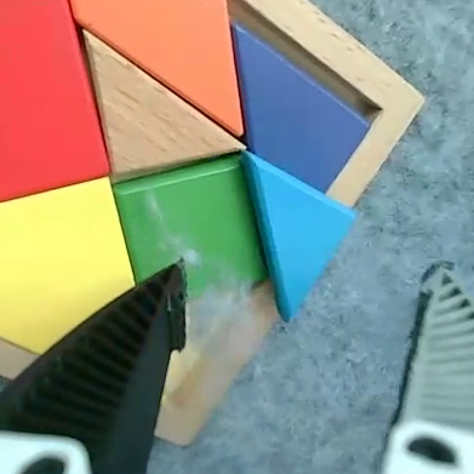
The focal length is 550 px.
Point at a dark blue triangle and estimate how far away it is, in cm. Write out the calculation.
Position in the image: (296, 115)
Edges: (249, 151), (305, 71)
Size in the image = √((305 − 249)² + (151 − 71)²) = 98 px
Real size ≈ 2.4 cm
Distance = focal length × real size / size in the image = 550 × 2.4 / 98 = 13.5 cm
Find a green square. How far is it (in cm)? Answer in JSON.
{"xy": [194, 224], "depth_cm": 14.3}
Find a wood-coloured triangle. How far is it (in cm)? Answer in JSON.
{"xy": [150, 121], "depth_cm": 13.2}
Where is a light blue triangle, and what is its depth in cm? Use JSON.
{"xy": [302, 229], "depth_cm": 14.8}
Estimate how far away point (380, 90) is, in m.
0.146
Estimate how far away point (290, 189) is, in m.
0.144
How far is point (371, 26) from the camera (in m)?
0.150
